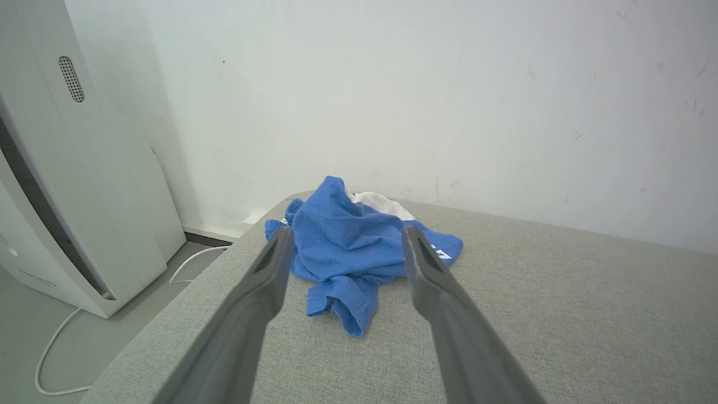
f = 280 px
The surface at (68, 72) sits 51.5 cm from the camera.
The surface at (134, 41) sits 68.6 cm from the camera.
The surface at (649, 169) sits 50.8 cm from the camera.
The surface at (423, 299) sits 8.2 cm from the camera.
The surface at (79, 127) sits 55.6 cm from the camera.
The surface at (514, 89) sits 51.2 cm from the camera.
